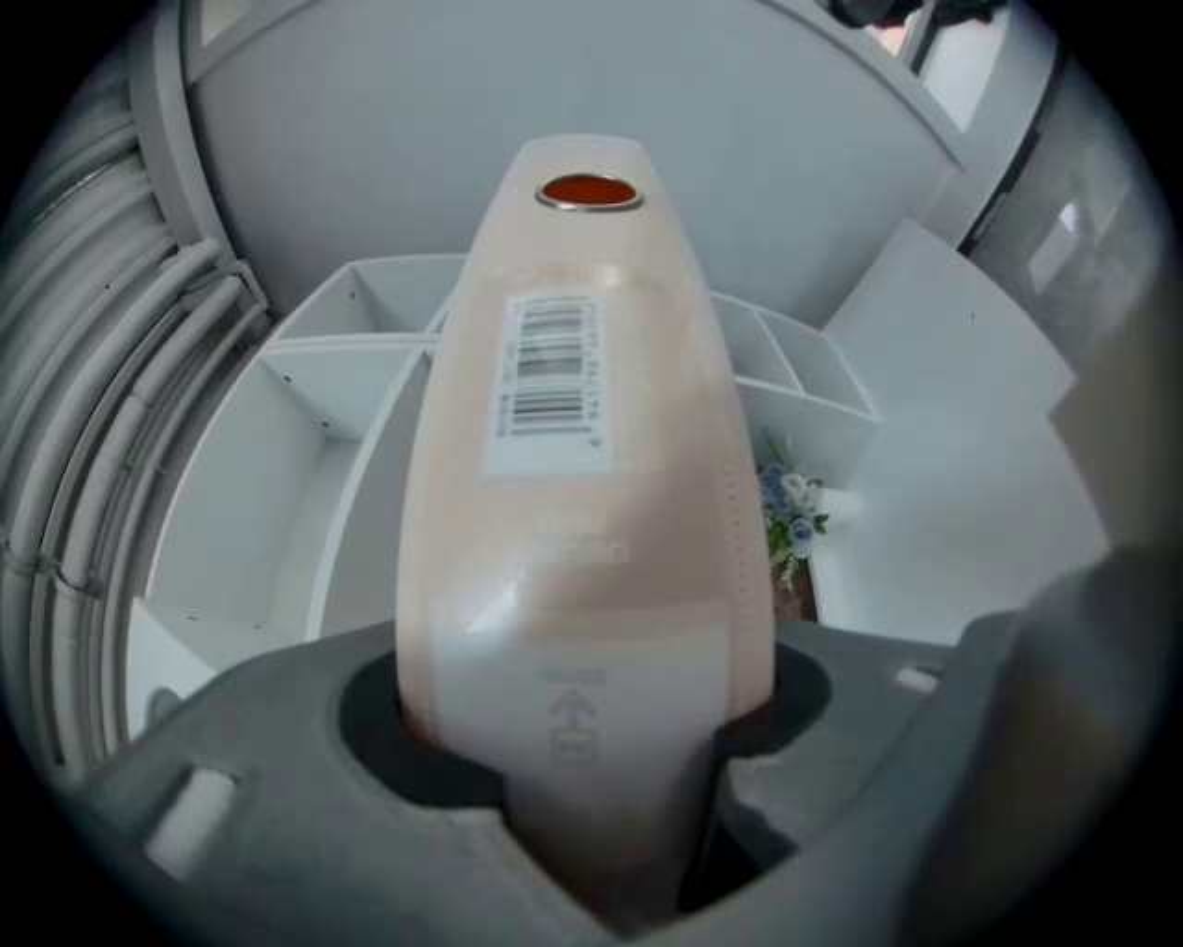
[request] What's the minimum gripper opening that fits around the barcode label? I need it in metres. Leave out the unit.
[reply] 0.032
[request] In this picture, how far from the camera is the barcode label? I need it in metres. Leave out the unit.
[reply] 0.073
